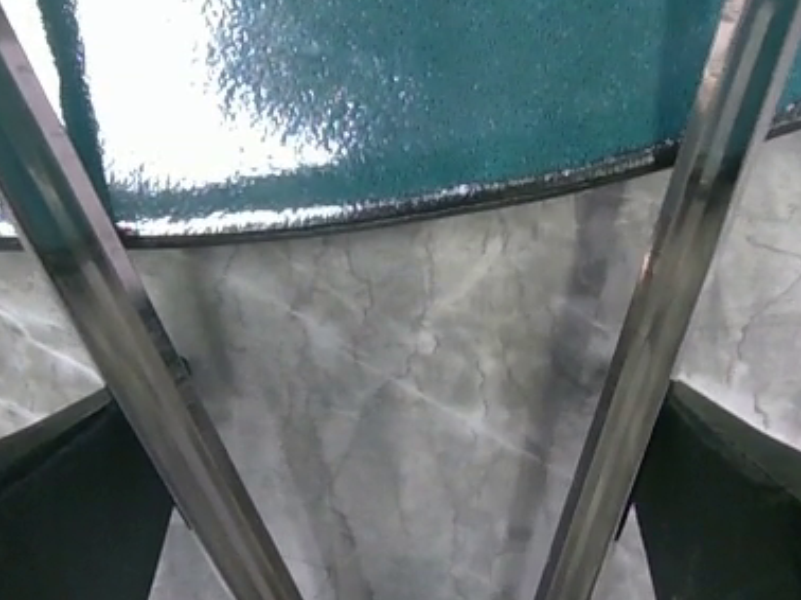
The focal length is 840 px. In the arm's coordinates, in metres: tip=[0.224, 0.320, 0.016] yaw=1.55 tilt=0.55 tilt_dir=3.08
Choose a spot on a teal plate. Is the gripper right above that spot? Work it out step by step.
Teal plate: at (374, 28)
Going straight down, the gripper lands at: (401, 369)
Error right in the image ≈ -0.002 m
Error up in the image ≈ 0.061 m
Image right, in the arm's axes = (cos(yaw), sin(yaw)) = (cos(1.55), sin(1.55)) = (0.021, 1.000)
Image up, in the arm's axes = (-sin(yaw), cos(yaw)) = (-1.000, 0.021)
Move = error right × image right + error up × image up = -0.002 × (0.021, 1.000) + 0.061 × (-1.000, 0.021) = (-0.061, -0.001) m
Goal = tip + move = (0.224, 0.320) + (-0.061, -0.001) = (0.163, 0.319) m
Distance to move = √((-0.061)² + (-0.001)²) = 0.061 m
Lined up (within 0.02 m)? 0.061 ≥ 0.02, so no
